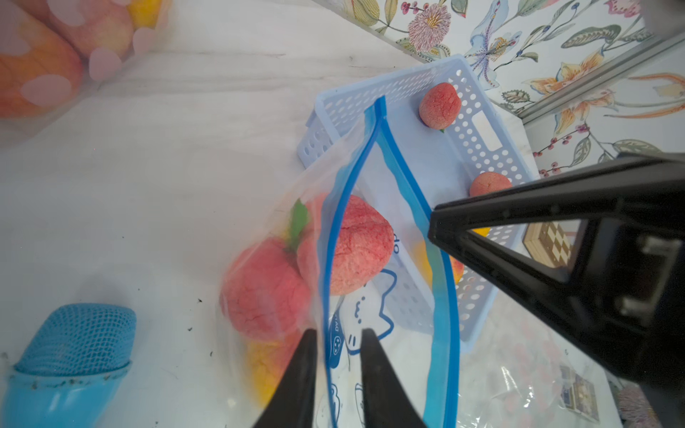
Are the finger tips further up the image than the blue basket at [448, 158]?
No.
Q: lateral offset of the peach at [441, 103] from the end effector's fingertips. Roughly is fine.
Right by 6 inches.
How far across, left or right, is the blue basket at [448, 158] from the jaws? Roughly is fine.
Right by 8 inches.
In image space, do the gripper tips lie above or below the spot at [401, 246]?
Below.
